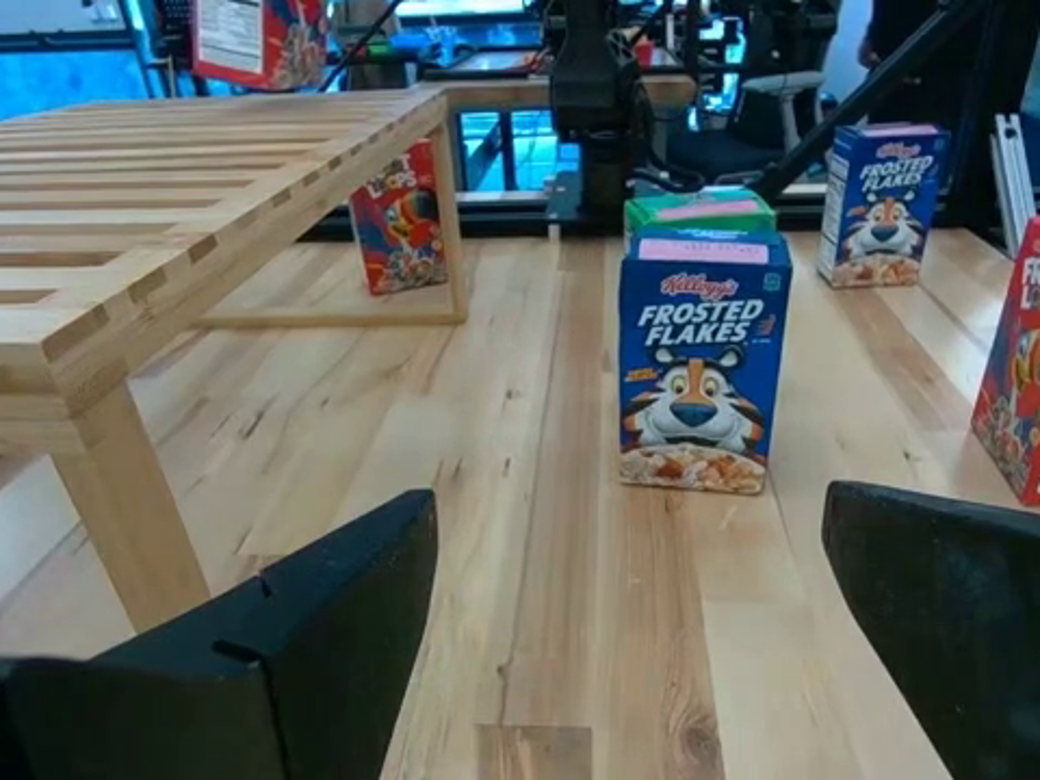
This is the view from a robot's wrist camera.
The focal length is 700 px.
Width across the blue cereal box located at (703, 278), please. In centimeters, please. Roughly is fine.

7 centimeters.

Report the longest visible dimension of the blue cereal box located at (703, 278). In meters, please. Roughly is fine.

0.13 meters.

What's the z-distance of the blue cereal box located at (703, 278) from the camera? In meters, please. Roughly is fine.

0.31 meters.

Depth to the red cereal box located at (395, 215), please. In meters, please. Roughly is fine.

0.60 meters.

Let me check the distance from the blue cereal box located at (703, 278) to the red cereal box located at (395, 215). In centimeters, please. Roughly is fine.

37 centimeters.

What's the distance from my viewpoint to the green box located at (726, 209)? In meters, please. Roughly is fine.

0.36 meters.

